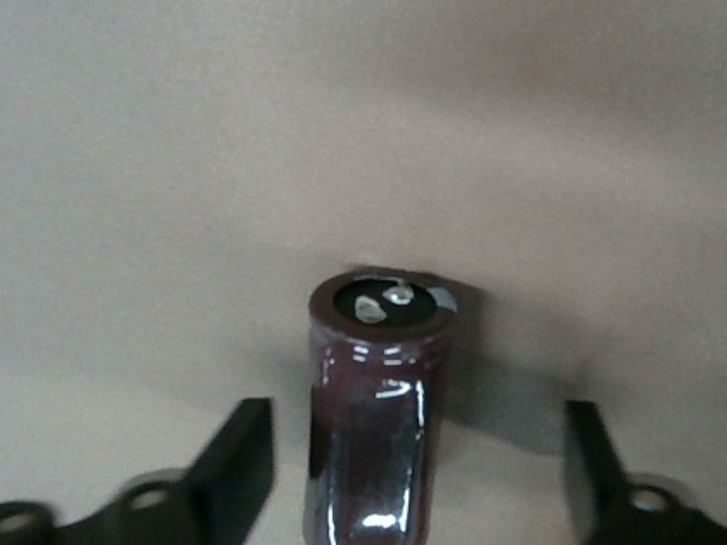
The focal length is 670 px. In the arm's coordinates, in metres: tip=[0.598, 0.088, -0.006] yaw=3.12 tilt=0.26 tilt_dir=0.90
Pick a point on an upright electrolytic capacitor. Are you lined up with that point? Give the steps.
Upright electrolytic capacitor: pixel (376, 424)
Where the gripper would land: (416, 451)
Error right in the image ≈ -0.002 m
Error up in the image ≈ 0.027 m
Image right, in the arm's axes = (cos(yaw), sin(yaw)) = (cos(3.12), sin(3.12)) = (-1.000, 0.022)
Image up, in the arm's axes = (-sin(yaw), cos(yaw)) = (-0.022, -1.000)
Move = error right × image right + error up × image up = -0.002 × (-1.000, 0.022) + 0.027 × (-0.022, -1.000) = (0.001, -0.027) m
Goal = tip + move = (0.598, 0.088) + (0.001, -0.027) = (0.599, 0.061) m
Distance to move = √(0.001² + (-0.027)²) = 0.027 m
Lined up (within 0.02 m)? 0.027 ≥ 0.02, so no
